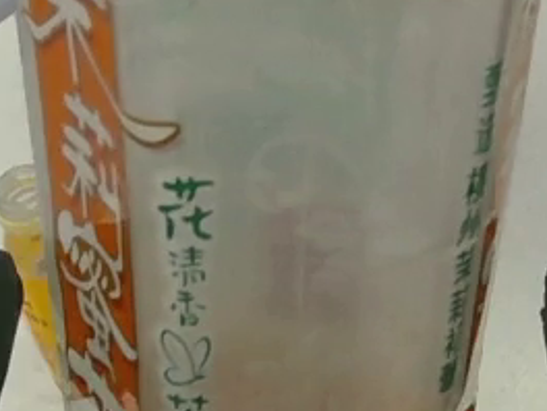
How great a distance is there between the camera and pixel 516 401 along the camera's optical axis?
1.815ft

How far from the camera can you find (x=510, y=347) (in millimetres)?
578

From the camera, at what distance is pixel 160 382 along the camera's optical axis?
10.2cm

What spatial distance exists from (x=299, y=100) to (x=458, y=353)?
0.135ft

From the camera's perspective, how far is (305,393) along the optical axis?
4.01 inches

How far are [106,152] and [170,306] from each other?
18 mm

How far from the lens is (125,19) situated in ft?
0.27

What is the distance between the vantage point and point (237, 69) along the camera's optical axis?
82mm

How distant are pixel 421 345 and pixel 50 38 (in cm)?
5.2

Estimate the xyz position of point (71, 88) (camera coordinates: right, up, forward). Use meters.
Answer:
(-0.020, 0.012, 0.090)

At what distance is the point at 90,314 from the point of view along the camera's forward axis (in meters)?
0.10

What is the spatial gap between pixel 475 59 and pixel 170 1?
2.9 centimetres

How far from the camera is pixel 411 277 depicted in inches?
3.78

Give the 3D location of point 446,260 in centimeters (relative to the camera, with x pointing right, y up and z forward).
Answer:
(1.9, -0.6, 9.7)

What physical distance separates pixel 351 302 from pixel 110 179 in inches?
1.11

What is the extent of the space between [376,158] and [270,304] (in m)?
0.02

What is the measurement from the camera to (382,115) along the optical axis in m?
0.09

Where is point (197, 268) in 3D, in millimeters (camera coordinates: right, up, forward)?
(-8, -6, 93)
